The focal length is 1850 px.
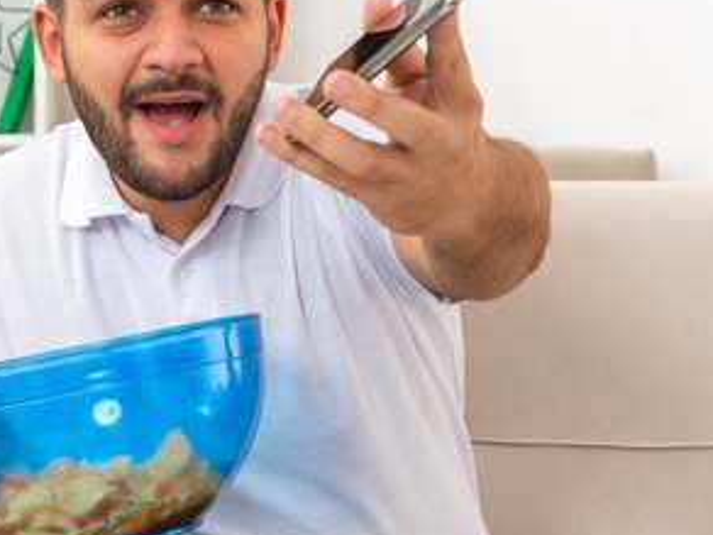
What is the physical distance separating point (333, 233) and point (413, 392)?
153mm

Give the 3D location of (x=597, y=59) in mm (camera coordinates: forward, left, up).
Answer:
(4067, -525, 454)

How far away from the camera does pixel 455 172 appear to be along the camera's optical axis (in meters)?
1.23

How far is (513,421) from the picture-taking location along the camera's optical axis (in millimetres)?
1844

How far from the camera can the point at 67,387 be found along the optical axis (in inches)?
47.3

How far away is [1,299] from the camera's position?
1.58 meters

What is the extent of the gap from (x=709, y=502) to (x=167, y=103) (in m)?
0.70

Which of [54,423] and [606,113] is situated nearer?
[54,423]

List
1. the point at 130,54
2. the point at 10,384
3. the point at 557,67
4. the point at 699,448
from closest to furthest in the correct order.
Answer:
the point at 10,384 < the point at 130,54 < the point at 699,448 < the point at 557,67

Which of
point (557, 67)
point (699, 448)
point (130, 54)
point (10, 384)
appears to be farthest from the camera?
point (557, 67)

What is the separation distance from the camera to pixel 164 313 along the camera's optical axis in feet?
5.07

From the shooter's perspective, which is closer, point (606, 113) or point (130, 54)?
point (130, 54)

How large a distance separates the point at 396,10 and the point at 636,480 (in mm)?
753

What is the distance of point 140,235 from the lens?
1.57 m

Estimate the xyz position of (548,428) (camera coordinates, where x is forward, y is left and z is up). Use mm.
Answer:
(1841, -190, -160)

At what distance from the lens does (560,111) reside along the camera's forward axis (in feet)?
13.4

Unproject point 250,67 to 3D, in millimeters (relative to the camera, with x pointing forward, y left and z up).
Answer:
(1505, 87, 163)

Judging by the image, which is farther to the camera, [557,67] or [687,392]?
[557,67]

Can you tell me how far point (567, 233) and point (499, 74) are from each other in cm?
226

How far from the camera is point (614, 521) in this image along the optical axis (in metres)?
1.82

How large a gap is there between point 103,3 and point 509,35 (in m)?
2.62

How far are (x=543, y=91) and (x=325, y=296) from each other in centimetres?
260

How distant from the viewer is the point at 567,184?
190 cm
